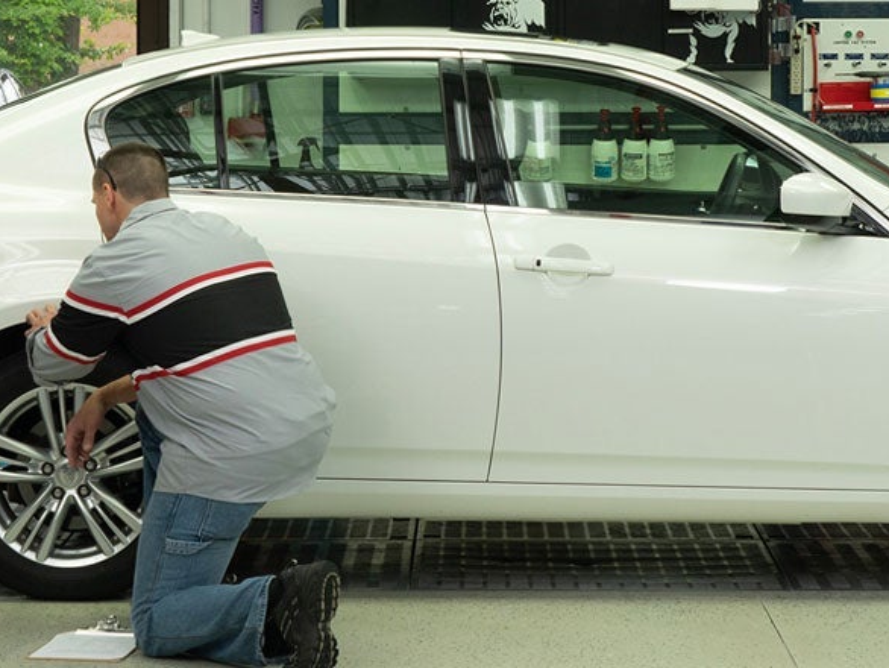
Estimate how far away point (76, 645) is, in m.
4.25
